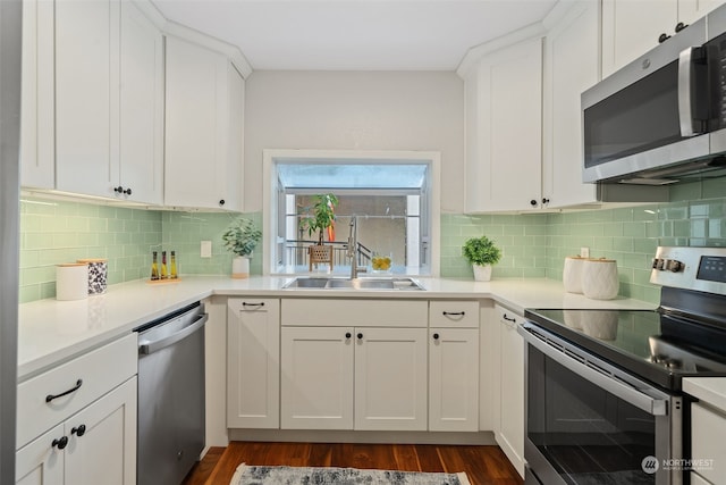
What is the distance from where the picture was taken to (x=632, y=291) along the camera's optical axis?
192 cm

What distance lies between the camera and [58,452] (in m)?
1.08

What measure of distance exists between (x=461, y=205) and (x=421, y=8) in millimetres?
1276

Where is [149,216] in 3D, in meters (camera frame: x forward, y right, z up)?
(2.64, -1.45, 0.18)

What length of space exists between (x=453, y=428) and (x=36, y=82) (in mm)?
2443

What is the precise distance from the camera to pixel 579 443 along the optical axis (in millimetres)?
1263

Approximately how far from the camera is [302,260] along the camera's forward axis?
314cm

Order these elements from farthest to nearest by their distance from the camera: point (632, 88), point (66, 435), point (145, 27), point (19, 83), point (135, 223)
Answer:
point (135, 223)
point (145, 27)
point (632, 88)
point (66, 435)
point (19, 83)

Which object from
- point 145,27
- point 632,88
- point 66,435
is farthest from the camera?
point 145,27

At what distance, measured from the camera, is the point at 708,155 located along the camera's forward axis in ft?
3.43

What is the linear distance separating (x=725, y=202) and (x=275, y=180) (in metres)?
2.47

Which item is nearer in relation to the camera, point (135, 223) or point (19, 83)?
point (19, 83)

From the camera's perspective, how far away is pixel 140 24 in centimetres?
202

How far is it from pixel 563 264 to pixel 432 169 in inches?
42.4

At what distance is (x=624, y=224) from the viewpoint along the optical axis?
1.97 metres

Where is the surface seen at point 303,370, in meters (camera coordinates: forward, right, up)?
(2.20, -0.34, -0.73)

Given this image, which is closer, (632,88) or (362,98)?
(632,88)

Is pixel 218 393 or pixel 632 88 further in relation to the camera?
pixel 218 393

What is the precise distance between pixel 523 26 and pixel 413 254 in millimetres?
1687

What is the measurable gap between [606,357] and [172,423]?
1.74 metres

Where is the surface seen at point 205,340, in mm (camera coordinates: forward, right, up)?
(2148, -868, -539)

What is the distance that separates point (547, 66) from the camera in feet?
7.16

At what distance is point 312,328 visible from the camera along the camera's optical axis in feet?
7.23
